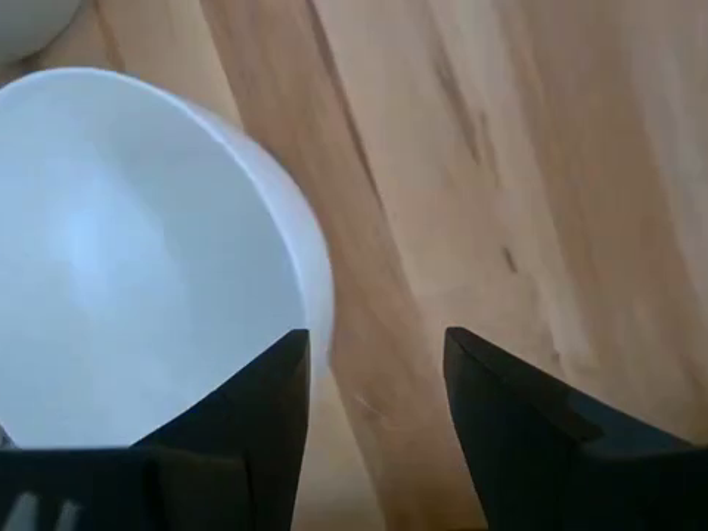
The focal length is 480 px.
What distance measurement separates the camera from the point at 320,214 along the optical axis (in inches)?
7.37

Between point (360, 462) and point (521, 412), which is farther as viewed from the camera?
point (360, 462)

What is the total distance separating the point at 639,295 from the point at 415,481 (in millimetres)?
113

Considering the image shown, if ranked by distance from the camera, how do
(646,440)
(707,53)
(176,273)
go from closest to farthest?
(646,440) → (707,53) → (176,273)

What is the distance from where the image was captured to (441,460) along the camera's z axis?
0.637 ft

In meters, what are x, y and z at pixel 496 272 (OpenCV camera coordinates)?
(0.050, 0.002, 0.171)

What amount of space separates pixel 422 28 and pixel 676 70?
0.077 meters

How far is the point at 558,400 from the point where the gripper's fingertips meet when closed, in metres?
0.045

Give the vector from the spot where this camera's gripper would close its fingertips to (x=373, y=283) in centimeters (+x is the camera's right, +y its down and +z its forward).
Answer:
(0.1, -1.2, 7.7)

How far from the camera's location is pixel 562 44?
0.149 m

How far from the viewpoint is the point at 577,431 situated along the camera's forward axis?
6.2 centimetres

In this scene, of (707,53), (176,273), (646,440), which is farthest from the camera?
(176,273)

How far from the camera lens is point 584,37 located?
0.147 metres

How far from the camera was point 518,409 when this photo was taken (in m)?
0.071

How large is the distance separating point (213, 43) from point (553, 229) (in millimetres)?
145

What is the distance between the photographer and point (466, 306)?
177 mm

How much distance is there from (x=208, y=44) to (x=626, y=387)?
0.199 m

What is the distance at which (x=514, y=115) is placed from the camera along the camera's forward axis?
15.8cm

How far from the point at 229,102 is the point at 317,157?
43mm

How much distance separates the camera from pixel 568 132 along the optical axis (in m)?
0.154

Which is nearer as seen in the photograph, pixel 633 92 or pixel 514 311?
pixel 633 92

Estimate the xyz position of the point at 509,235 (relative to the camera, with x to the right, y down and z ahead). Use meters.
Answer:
(0.053, -0.010, 0.167)

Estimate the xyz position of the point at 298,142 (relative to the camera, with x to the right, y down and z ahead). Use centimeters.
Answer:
(-2.1, -4.7, 18.3)

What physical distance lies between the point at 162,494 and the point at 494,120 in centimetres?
15.4

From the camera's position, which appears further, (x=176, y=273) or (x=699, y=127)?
(x=176, y=273)

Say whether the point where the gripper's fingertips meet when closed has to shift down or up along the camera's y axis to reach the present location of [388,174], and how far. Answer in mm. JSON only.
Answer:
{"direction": "up", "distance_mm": 52}

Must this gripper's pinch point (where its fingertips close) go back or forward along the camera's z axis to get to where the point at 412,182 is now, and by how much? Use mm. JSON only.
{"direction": "forward", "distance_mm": 64}
